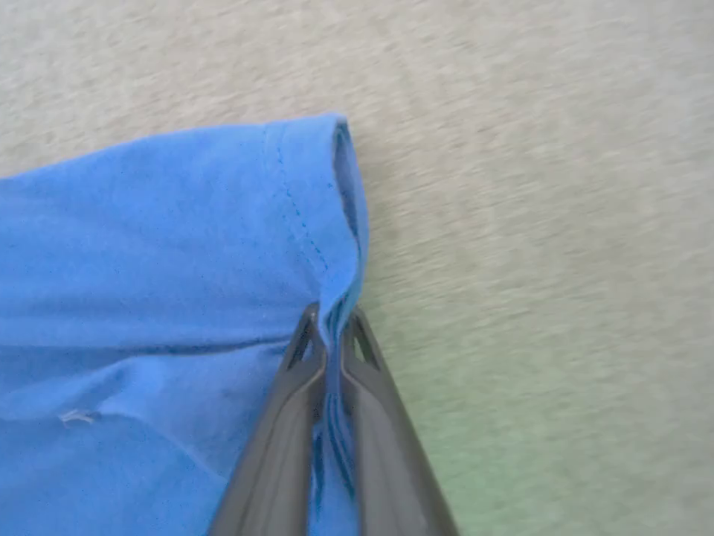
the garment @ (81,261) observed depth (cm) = 10
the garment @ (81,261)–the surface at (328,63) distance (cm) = 10
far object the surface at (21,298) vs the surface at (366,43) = surface at (366,43)
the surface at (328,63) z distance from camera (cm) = 12
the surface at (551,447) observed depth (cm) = 10
